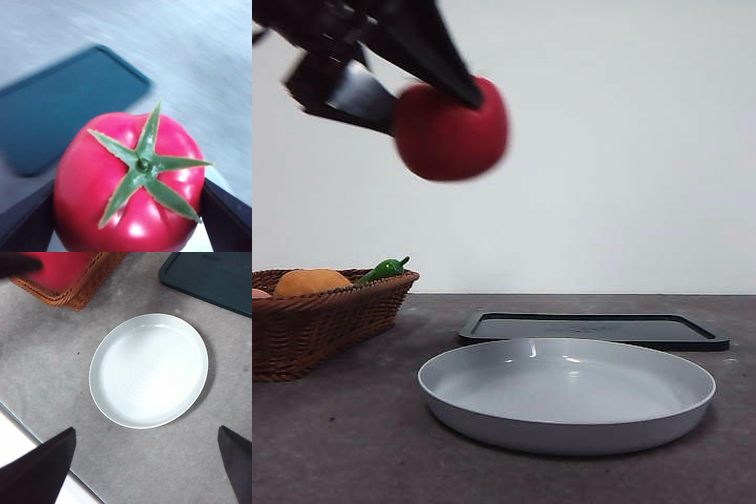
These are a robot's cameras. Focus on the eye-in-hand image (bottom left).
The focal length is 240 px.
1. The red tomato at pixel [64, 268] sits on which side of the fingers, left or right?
Left
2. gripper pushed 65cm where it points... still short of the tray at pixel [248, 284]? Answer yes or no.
No
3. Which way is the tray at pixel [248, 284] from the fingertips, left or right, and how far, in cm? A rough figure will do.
16cm right
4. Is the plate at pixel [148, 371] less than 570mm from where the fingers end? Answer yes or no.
Yes
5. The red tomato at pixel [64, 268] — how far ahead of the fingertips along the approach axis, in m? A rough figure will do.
0.16m
